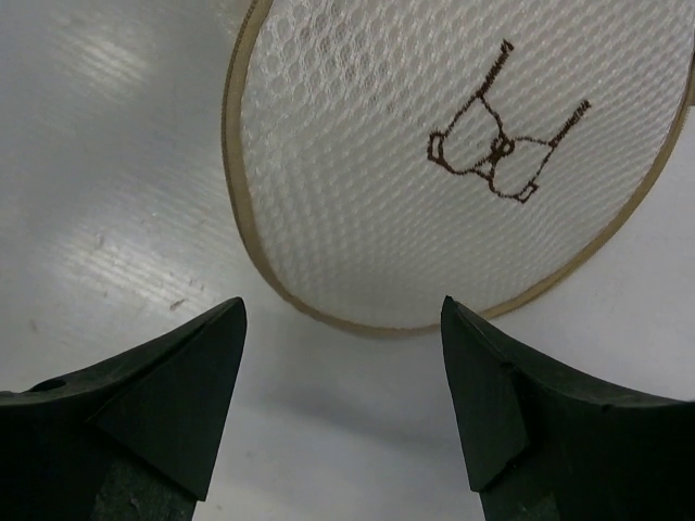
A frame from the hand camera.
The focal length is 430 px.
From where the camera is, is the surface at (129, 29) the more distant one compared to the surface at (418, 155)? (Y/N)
Y
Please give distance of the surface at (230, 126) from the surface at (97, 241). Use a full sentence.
The estimated distance from the surface at (97, 241) to the surface at (230, 126) is 4.1in.
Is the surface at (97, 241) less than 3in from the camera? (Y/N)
N
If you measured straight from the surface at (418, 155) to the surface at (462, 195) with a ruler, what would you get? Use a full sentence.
Taking depth into account, the surface at (418, 155) and the surface at (462, 195) are 1.0in apart.
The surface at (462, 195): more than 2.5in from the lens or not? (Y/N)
Y
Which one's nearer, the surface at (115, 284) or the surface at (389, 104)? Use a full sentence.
Of the surface at (115, 284) and the surface at (389, 104), the one in front from the camera's view is the surface at (389, 104).
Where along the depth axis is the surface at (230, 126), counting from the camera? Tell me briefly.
The scene depth at the surface at (230, 126) is 4.4in.
